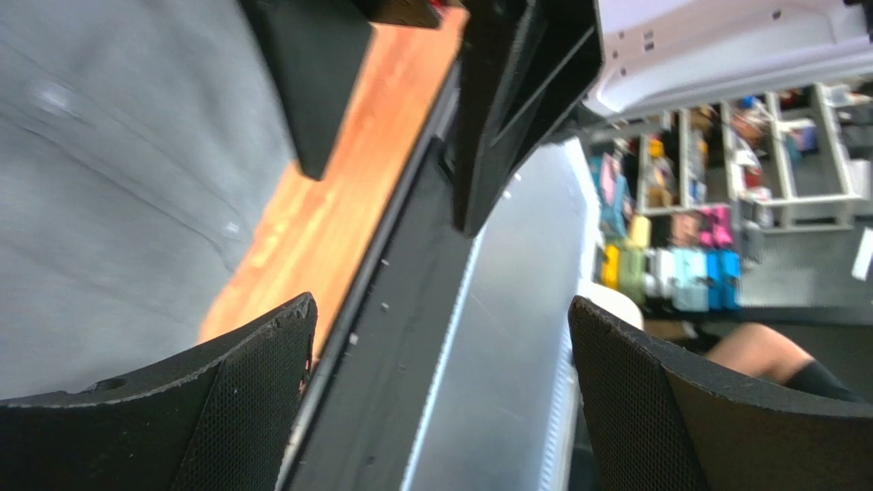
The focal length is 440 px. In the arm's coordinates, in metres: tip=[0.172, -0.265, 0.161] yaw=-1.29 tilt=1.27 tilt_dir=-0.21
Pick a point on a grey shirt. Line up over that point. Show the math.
Grey shirt: at (102, 184)
Spot straight below the gripper: (203, 303)
Gap right in the picture ~ -0.051 m
Gap up in the picture ~ 0.050 m
Picture right, in the arm's axes = (cos(yaw), sin(yaw)) = (cos(-1.29), sin(-1.29)) = (0.277, -0.961)
Picture up, in the arm's axes = (-sin(yaw), cos(yaw)) = (0.961, 0.277)
Move = gap right * picture right + gap up * picture up = -0.051 * (0.277, -0.961) + 0.050 * (0.961, 0.277) = (0.034, 0.063) m
Target = tip + move = (0.172, -0.265) + (0.034, 0.063) = (0.206, -0.202) m
Distance to move = sqrt(0.034**2 + 0.063**2) = 0.072 m
Lined up before moving (within 0.02 m)? 0.072 >= 0.02, so no
